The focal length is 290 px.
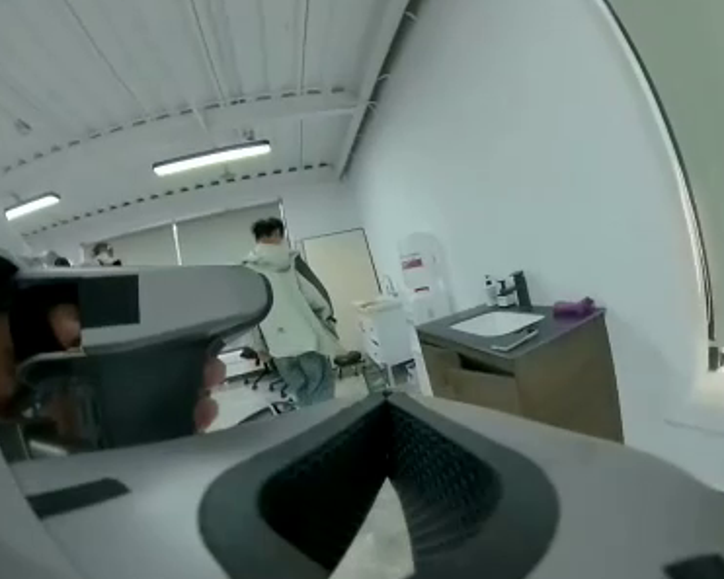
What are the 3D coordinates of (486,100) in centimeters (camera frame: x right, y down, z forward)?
(62.8, -95.7, 123.6)

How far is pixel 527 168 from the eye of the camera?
1137 mm

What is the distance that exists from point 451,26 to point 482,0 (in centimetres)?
29.9

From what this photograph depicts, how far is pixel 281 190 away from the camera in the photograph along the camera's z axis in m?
4.31

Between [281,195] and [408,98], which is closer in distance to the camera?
[408,98]

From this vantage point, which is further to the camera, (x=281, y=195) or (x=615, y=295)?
(x=281, y=195)

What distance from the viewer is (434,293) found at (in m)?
2.21

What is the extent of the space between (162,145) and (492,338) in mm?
3248

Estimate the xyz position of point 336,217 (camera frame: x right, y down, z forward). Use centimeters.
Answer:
(-39.7, -110.2, 442.2)

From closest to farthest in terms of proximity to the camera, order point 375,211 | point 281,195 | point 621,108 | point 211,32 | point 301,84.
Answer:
1. point 621,108
2. point 211,32
3. point 301,84
4. point 375,211
5. point 281,195

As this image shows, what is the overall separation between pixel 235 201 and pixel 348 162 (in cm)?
182.6

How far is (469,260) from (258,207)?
3485 millimetres

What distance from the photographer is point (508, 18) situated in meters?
0.90

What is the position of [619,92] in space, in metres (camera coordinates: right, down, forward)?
(0.836, -0.627, 0.626)

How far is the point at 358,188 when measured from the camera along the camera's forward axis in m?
4.00

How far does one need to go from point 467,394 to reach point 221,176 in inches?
172.67

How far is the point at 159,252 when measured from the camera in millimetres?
4018

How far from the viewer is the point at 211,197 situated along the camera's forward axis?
4.19 m

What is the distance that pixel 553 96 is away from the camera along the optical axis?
87.9 centimetres

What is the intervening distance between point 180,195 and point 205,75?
265.7 centimetres

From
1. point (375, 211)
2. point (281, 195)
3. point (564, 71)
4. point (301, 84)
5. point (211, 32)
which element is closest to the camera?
point (564, 71)

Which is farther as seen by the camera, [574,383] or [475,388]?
[475,388]

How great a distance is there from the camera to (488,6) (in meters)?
0.97
